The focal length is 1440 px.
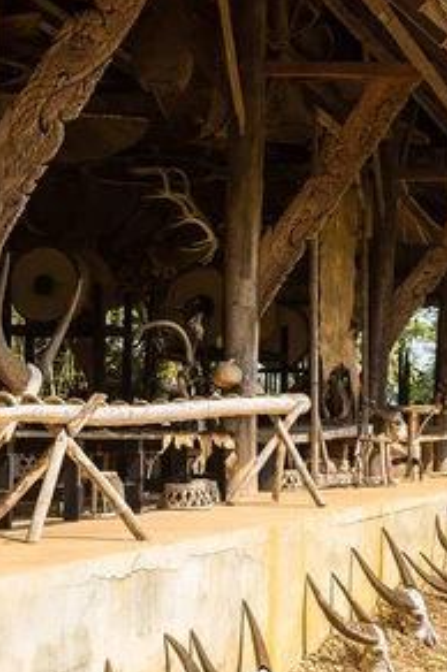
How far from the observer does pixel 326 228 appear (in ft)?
40.0

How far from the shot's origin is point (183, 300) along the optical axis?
14.3m

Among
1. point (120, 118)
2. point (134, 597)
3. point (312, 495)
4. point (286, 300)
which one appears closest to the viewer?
point (134, 597)

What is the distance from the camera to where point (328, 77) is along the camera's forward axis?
9.65m

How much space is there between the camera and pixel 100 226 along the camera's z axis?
12931 mm

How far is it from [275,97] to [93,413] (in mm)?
5595

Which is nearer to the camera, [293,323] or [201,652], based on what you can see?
[201,652]

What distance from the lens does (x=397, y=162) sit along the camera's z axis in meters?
13.2

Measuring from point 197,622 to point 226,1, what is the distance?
13.1ft

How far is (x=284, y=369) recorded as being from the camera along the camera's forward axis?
15.2 metres

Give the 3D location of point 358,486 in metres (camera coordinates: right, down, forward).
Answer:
(1.09, 1.22, 11.64)

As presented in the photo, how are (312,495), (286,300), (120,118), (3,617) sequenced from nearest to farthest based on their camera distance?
1. (3,617)
2. (312,495)
3. (120,118)
4. (286,300)

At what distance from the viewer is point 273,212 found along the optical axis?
14.7 metres

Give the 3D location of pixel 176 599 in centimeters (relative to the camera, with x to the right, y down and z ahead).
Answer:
(-19, 108, 583)

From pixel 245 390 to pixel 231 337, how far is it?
350 mm

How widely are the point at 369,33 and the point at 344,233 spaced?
9.26 feet

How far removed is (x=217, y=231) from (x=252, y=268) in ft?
15.4

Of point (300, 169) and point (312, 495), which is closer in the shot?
point (312, 495)

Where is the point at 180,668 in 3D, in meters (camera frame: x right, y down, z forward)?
(-0.17, 1.36, 5.80)

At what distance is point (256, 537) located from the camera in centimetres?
685

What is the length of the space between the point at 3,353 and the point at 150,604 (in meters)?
1.19

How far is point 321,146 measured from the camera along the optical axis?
11.3 m

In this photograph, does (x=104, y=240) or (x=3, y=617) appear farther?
(x=104, y=240)
